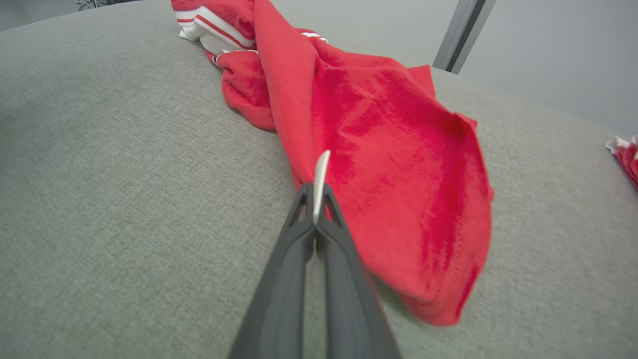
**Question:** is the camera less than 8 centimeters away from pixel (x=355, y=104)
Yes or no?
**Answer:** no

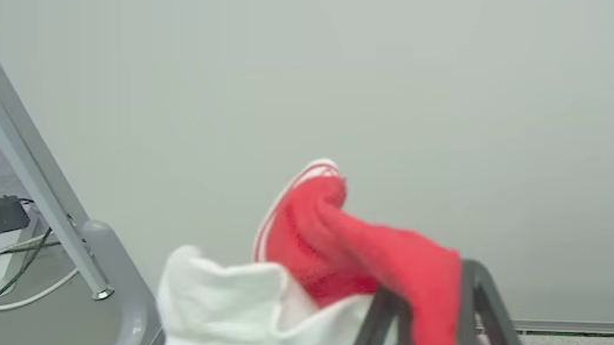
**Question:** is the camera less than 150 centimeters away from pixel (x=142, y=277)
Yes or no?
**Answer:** yes

